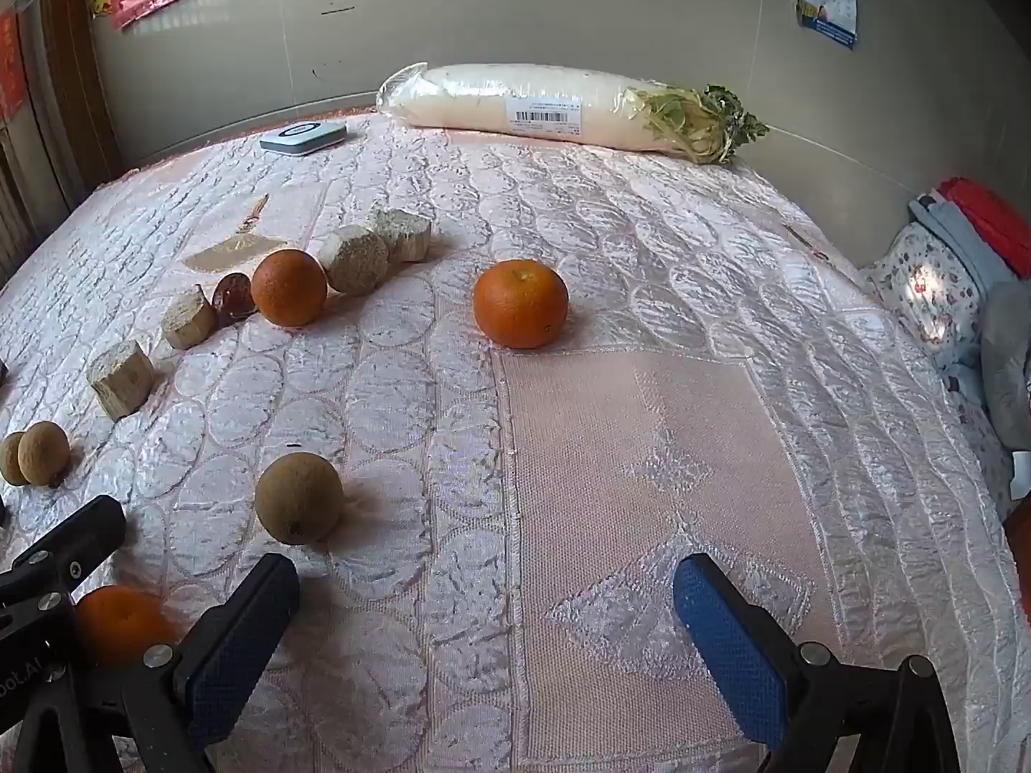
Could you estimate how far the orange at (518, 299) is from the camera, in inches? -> 5.6 inches
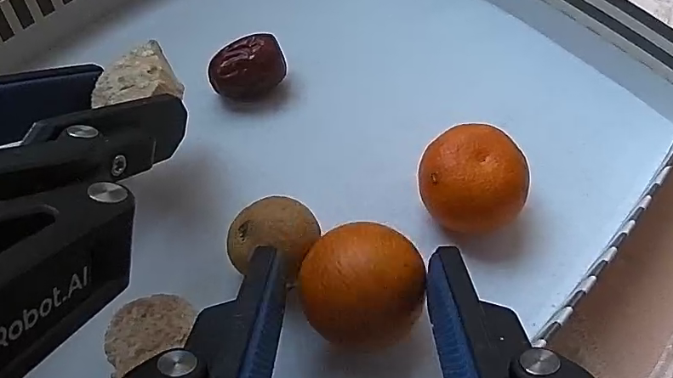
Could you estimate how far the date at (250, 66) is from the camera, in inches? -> 7.0 inches
